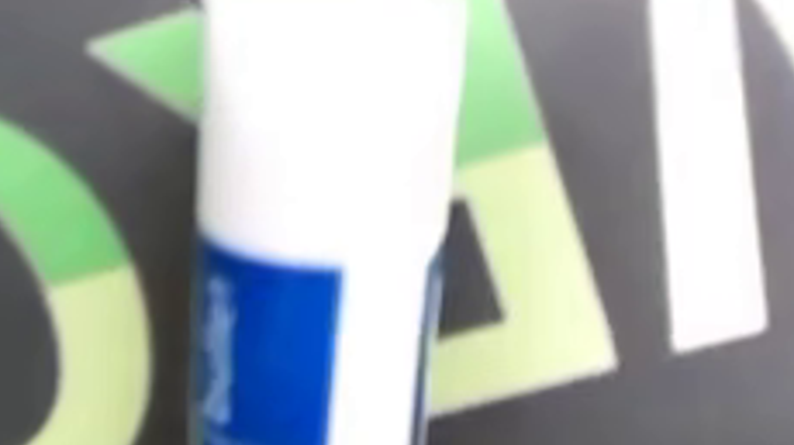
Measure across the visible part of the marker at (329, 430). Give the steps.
Actual size ≈ 1.6 cm
Edges: (193, 426), (421, 434)
Size in the image = sqrt((421 - 193)^2 + (434 - 426)^2) = 228 px
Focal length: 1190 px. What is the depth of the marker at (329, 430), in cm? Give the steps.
Depth = focal length * actual size / size in the image = 1190 * 1.6 / 228 = 8.4 cm
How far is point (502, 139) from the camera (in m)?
0.097
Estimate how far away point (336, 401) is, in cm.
8.3
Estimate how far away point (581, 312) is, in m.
0.100
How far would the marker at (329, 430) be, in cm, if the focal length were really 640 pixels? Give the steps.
Depth = focal length * actual size / size in the image = 640 * 1.6 / 228 = 4.5 cm
